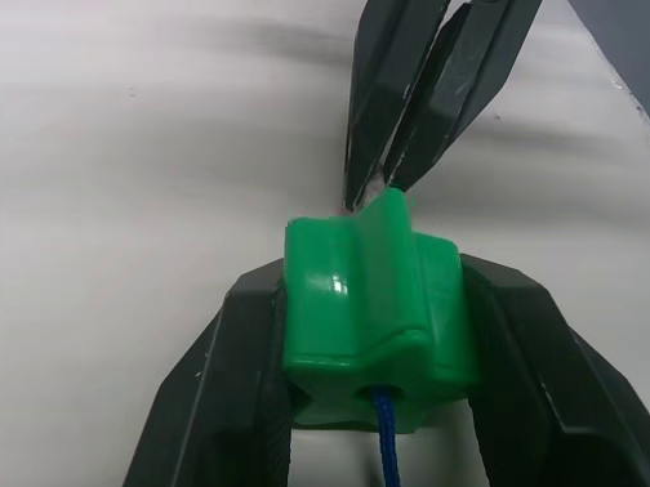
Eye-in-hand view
Input: Could you estimate how far pixel column 628, row 130 is from the camera, in centimeters? Answer in JSON.
Output: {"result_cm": 16}
Input: Which is more close to camera, pixel column 137, row 188 or pixel column 302, row 17? Answer in JSON.
Output: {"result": "pixel column 137, row 188"}
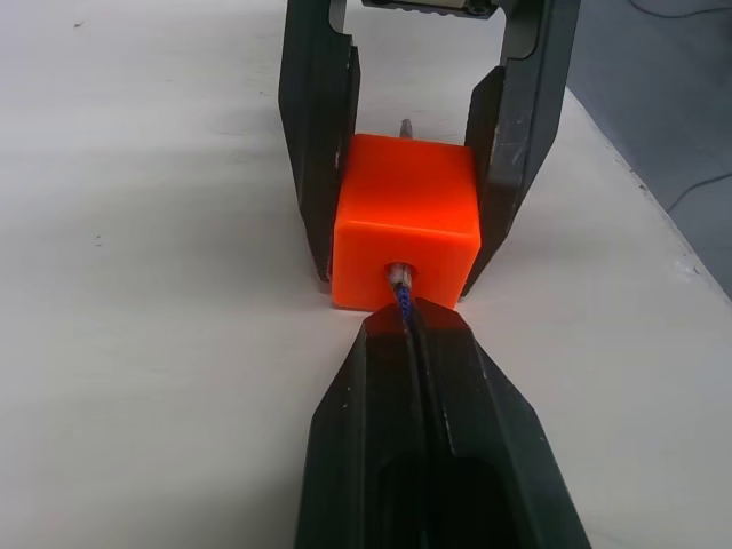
Input: Could you estimate how far the orange block near column 403, row 222 is from the camera, in centimeters? Answer in JSON.
Output: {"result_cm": 9}
Input: Which is more close to camera, pixel column 190, row 245 or pixel column 423, row 339? Answer in JSON.
Output: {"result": "pixel column 423, row 339"}
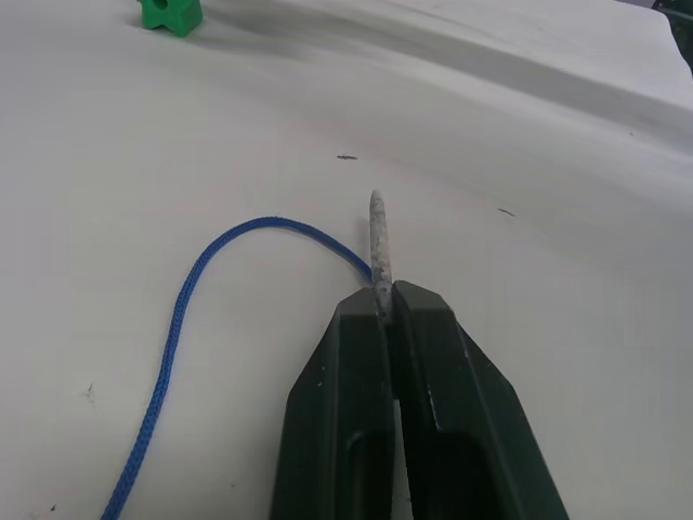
Input: Could you estimate how far pixel column 433, row 27 is from the camera, in centimeters? Answer in JSON.
Output: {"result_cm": 31}
Input: Which is more close to camera, pixel column 525, row 105 or pixel column 156, row 328? Answer in JSON.
Output: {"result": "pixel column 156, row 328"}
